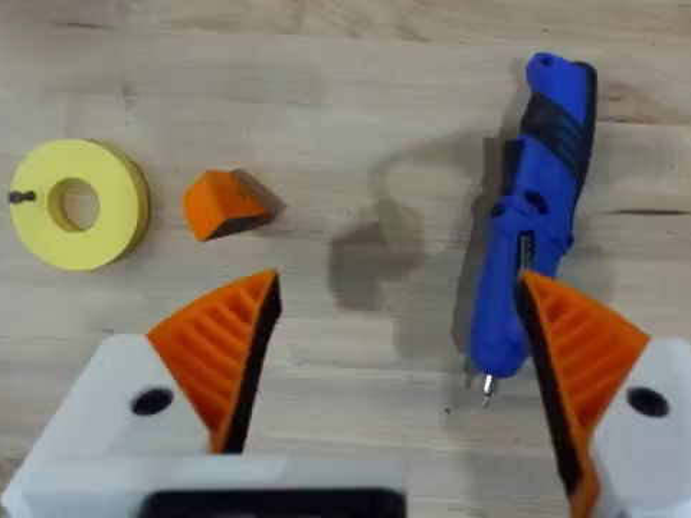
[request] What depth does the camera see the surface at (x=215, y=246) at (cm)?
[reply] 38 cm.
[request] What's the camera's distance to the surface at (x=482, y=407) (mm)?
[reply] 377 mm.
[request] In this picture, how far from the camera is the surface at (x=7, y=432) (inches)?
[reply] 16 in.
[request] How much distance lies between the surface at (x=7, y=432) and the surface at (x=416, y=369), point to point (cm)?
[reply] 31 cm.
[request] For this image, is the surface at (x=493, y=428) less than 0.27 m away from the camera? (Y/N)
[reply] N.
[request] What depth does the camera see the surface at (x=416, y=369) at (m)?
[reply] 0.38 m.
